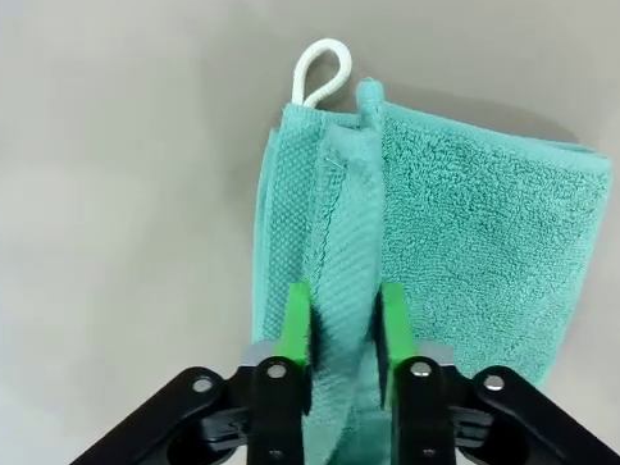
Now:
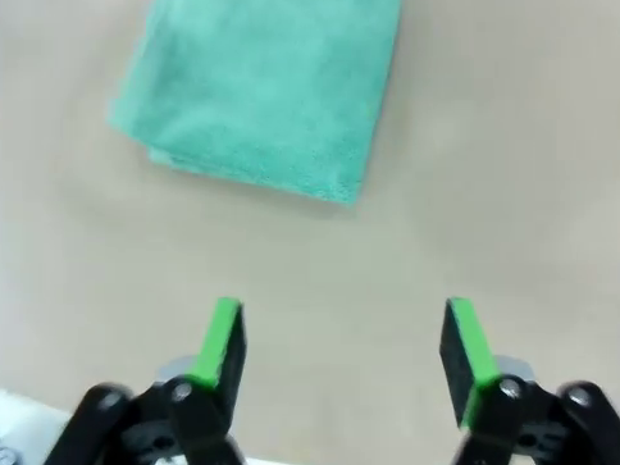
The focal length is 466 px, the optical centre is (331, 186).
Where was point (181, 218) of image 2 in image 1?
hidden
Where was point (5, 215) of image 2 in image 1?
[46, 451]
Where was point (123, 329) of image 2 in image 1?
out of view
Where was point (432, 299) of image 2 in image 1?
hidden
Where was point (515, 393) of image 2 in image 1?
on the gripper
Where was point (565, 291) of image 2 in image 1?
out of view
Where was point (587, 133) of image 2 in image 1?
out of view
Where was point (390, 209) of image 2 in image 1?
hidden
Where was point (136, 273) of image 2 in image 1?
out of view
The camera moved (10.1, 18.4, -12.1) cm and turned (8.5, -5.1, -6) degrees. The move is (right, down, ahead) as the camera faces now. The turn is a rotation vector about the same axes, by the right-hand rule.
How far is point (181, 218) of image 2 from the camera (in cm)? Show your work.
In image 1: hidden, so can't triangulate
Depth: about 35.7 cm
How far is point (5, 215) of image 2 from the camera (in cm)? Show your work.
In image 1: (46, 451)
Lens distortion: too large to triangulate
Depth: about 36.7 cm
